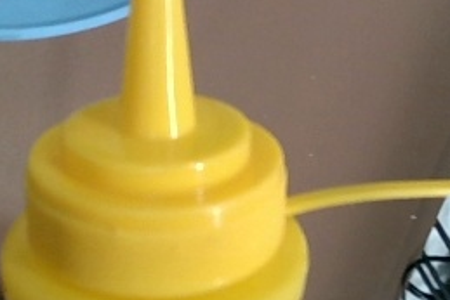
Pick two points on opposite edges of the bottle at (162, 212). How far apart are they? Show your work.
Physical span ≈ 3.6 cm
Opposite edges: (25, 212), (285, 212)
Span in pixels = 285 − 25 = 260 px
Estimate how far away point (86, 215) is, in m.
0.084
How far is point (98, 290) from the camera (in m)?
0.086
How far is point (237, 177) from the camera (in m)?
0.090
